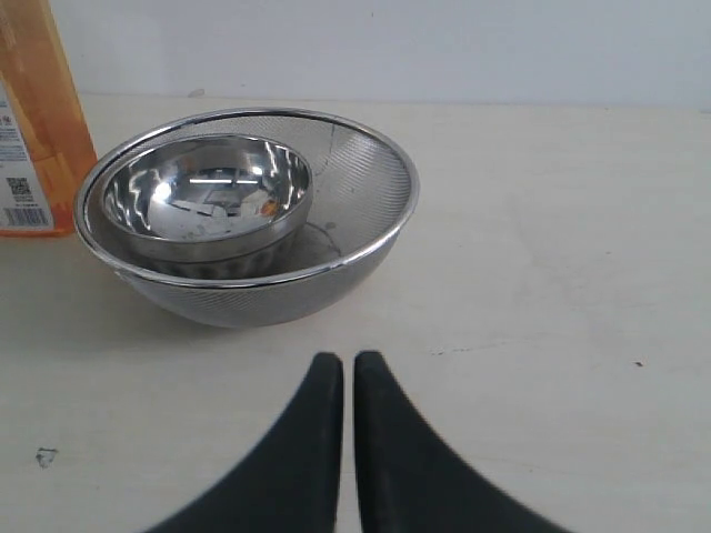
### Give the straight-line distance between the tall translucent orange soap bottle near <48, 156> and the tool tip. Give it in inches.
approx 14.7 in

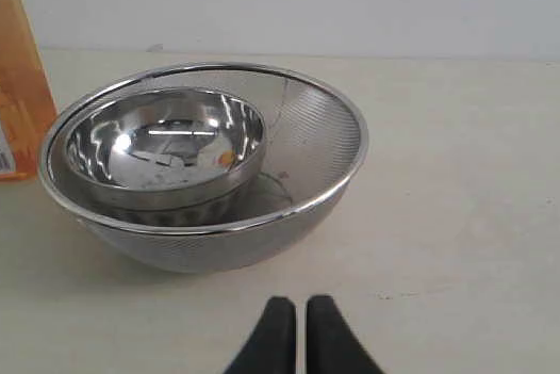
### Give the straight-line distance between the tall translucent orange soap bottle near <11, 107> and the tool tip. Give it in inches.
approx 14.7 in

